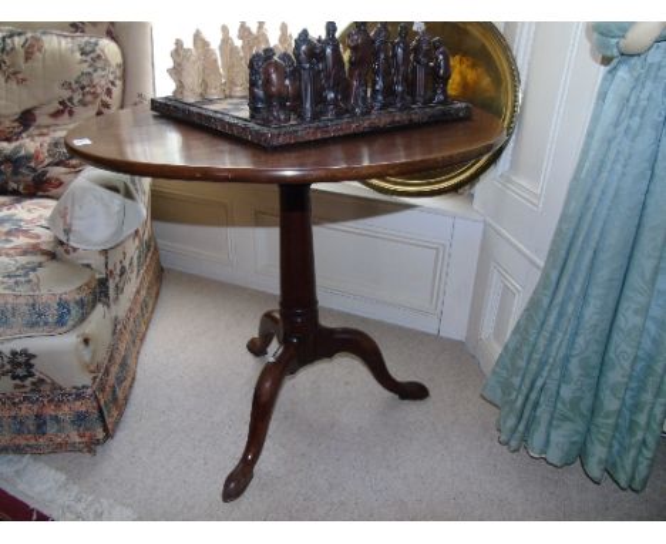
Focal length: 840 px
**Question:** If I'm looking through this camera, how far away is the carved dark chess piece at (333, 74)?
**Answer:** It's roughly 1.42m from the lens.

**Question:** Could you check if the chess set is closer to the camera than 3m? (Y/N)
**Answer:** Y

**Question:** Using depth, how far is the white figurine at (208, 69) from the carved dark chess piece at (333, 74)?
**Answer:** Roughly 0.32m in a straight line.

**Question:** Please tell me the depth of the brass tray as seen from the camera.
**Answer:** The depth is 1.85m.

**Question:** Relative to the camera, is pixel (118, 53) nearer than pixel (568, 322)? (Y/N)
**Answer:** N

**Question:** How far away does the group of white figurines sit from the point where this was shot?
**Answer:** I'd say 1.67m.

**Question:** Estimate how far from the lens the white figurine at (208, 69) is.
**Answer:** 1.62m.

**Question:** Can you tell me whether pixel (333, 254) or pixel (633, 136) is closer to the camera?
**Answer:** That would be pixel (633, 136).

